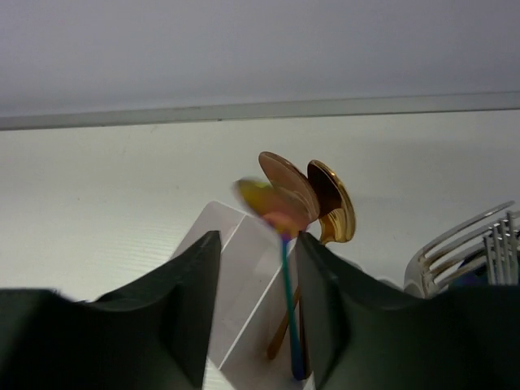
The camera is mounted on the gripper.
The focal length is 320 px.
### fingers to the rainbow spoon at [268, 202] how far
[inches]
Estimated at 0.8 inches.

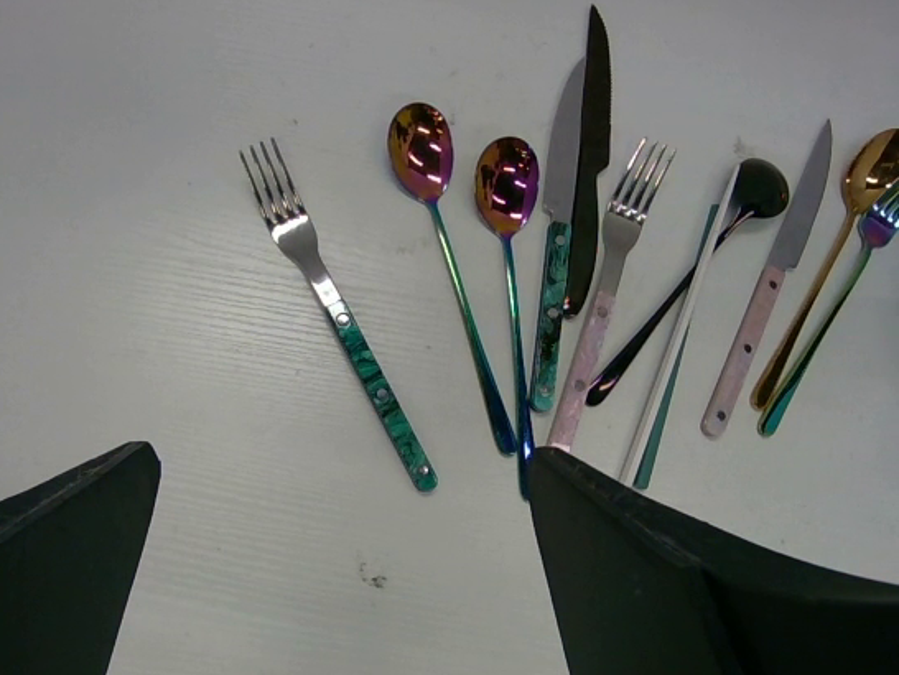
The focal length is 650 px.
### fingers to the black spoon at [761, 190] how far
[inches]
Estimated at 14.7 inches.

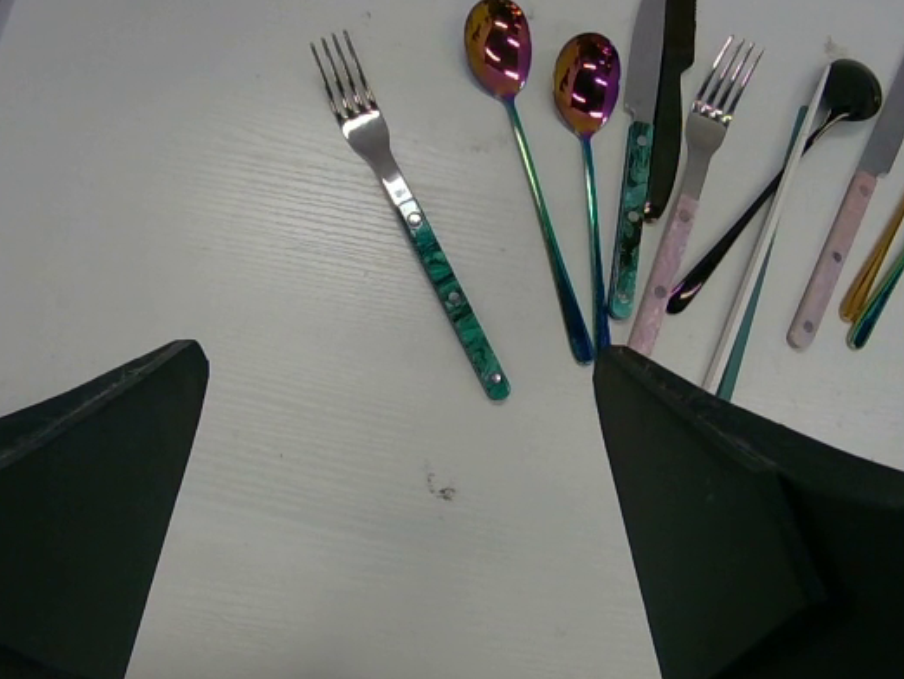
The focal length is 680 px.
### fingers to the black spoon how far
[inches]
Estimated at 14.9 inches.

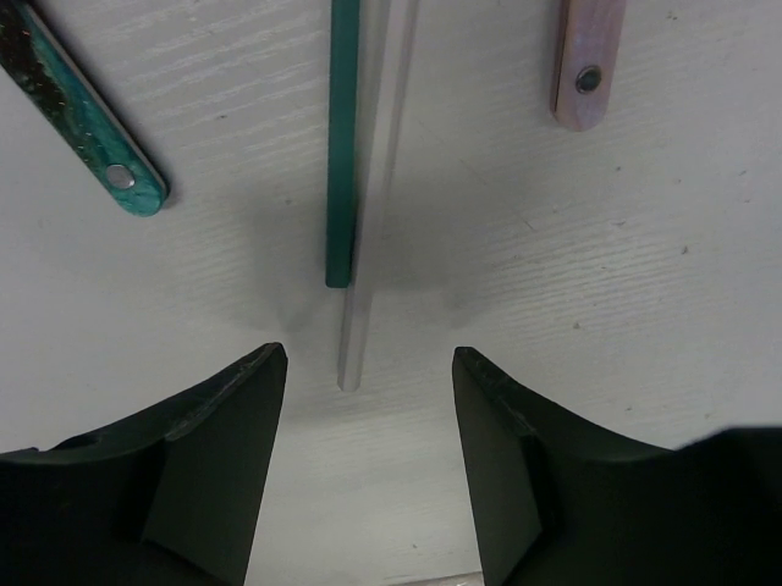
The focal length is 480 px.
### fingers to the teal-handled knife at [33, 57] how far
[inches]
Estimated at 4.3 inches.

